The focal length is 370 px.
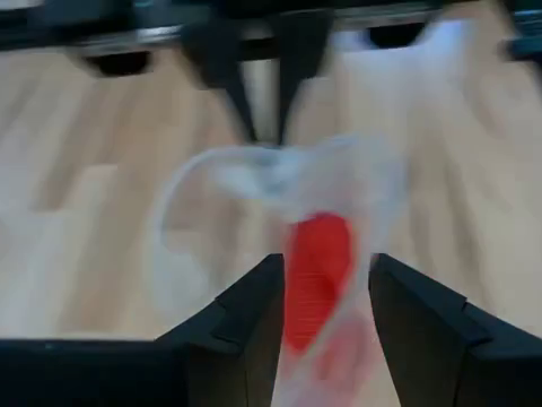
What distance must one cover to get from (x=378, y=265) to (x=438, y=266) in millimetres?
193

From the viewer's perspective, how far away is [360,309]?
9.87 inches

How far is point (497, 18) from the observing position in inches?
15.90

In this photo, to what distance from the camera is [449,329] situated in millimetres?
59

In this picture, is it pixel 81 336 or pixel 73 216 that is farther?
pixel 73 216

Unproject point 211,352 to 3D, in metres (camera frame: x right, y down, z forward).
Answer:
(-0.008, 0.019, 0.046)

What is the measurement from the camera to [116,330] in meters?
0.27

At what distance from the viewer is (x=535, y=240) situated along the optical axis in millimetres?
258

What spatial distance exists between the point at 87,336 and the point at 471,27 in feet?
1.59

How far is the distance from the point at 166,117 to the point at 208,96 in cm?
5.0

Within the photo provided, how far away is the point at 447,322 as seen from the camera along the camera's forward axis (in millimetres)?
61

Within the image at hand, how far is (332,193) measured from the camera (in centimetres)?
30.8

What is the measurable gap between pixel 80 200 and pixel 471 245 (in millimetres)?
338

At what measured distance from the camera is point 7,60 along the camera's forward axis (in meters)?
0.51

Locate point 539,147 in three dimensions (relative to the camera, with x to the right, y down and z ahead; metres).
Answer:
(0.229, -0.048, 0.301)

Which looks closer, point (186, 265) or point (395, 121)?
point (186, 265)

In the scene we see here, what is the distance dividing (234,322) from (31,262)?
1.055ft

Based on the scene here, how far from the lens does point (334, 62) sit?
15.91 inches

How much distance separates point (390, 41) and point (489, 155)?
0.17 meters

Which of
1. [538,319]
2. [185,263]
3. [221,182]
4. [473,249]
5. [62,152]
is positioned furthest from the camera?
[62,152]

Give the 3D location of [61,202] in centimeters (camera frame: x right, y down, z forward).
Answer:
(-19.7, 0.0, 34.9)

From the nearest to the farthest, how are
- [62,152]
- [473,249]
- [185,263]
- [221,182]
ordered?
[473,249] → [185,263] → [221,182] → [62,152]

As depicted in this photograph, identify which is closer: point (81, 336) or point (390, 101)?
point (81, 336)
